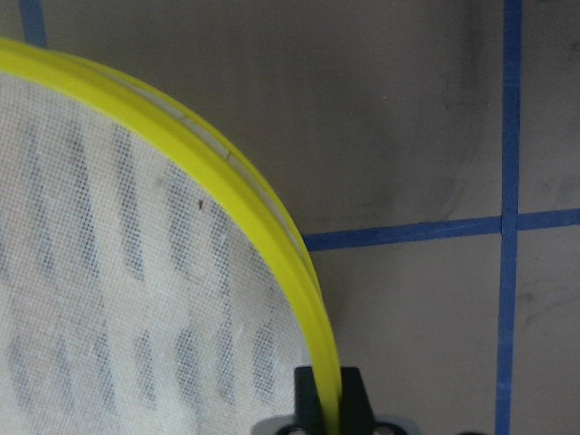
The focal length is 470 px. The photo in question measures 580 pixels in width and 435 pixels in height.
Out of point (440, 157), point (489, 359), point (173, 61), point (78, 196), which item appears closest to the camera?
point (78, 196)

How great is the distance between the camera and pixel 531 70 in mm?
249

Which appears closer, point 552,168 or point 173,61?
point 173,61

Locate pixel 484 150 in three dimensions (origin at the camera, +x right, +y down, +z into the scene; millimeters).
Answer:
(106, -36, 255)

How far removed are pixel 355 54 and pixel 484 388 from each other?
0.697 feet

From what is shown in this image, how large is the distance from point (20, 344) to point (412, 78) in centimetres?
21.2

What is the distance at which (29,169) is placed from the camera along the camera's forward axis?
0.466 feet

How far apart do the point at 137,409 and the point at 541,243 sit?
231mm

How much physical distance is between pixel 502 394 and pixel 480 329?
0.158 ft

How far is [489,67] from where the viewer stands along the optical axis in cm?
24.7

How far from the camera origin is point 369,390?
278 mm

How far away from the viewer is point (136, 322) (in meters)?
0.157

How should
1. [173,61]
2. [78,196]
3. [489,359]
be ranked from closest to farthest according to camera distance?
[78,196], [173,61], [489,359]

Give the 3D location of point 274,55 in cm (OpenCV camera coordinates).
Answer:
(-0.8, -8.2, 23.6)

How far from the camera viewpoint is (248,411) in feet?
0.534

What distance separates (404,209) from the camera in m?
0.258

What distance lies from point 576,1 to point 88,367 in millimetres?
288

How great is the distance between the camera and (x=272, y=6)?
23.2 centimetres

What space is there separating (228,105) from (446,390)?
0.692 feet

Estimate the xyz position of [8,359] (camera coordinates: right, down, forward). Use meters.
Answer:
(-0.097, 0.049, 0.159)

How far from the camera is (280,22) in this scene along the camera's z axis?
23.3 centimetres

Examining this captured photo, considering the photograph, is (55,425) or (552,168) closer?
(55,425)

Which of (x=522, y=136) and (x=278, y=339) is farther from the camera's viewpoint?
(x=522, y=136)
